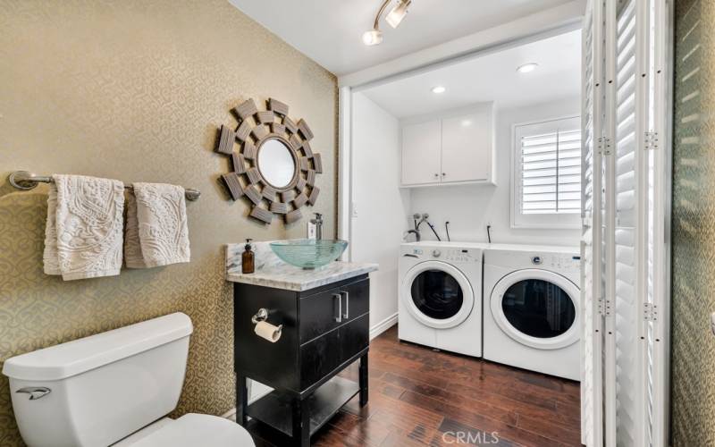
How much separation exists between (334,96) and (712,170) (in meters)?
2.10

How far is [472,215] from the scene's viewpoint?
10.2ft

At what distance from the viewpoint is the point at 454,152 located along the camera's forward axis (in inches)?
115

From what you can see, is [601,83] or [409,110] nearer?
[601,83]

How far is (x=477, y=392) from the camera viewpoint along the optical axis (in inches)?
78.0

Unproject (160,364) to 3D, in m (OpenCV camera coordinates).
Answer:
(-0.75, 0.54, 1.16)

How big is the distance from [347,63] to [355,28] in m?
0.41

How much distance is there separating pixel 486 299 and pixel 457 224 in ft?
3.23

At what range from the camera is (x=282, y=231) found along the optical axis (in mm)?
1943

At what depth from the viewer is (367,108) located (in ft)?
9.11

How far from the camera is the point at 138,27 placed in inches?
50.4

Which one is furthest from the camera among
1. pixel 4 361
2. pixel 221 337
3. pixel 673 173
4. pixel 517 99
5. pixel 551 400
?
pixel 517 99

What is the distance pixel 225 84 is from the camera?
161cm

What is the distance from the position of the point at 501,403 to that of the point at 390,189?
1987 mm

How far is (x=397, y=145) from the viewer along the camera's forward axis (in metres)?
3.24

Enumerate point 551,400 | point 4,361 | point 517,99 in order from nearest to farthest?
point 4,361 < point 551,400 < point 517,99

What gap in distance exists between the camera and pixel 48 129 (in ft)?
3.44

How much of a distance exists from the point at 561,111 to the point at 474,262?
1.60m

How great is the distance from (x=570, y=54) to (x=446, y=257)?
1641 millimetres

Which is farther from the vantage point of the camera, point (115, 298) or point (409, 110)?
point (409, 110)

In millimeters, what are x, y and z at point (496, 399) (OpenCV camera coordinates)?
(877, 1108, 1915)

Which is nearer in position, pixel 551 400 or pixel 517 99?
pixel 551 400

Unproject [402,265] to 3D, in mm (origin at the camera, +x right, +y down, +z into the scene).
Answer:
(406, 382, 2732)
